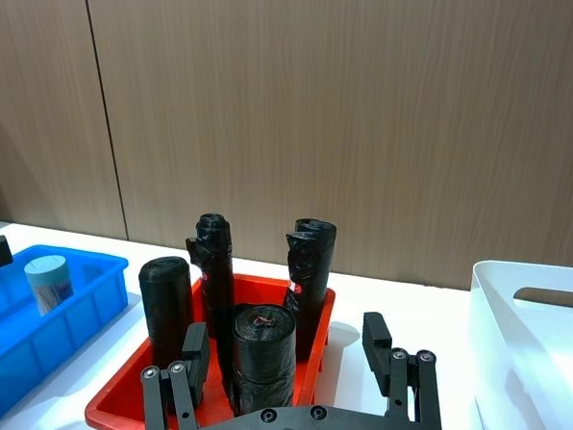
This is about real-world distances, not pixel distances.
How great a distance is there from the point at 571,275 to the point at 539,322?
0.066 metres

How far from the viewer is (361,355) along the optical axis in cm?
46.9

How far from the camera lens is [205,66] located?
59.4 centimetres

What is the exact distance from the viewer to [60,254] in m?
0.561

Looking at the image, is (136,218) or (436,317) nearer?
(436,317)

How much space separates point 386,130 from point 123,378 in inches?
17.93

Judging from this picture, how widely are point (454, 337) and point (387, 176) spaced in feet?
0.791

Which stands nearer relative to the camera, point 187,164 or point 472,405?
point 472,405

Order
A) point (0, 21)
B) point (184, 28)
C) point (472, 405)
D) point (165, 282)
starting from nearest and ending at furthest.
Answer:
point (165, 282), point (472, 405), point (184, 28), point (0, 21)

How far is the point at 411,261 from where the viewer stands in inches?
24.35

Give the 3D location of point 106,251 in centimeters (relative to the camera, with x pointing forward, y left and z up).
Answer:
(72.0, 34.8, -7.0)

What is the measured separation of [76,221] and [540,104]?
84.1 cm

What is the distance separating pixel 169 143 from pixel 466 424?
0.581 meters

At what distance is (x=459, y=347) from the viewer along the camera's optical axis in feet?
1.549

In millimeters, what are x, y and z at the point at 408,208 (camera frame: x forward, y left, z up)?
(589, -188, 11)

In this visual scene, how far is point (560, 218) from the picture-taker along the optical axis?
1.765ft

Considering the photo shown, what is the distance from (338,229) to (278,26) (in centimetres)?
32.6

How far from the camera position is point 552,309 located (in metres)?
0.520

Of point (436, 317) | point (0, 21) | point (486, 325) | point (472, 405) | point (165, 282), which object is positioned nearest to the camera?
point (165, 282)

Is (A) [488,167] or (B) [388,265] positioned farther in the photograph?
(B) [388,265]

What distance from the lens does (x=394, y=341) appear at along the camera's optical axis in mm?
490

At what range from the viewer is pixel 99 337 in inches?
19.40

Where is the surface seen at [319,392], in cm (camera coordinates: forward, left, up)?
(41.6, -3.6, -19.5)
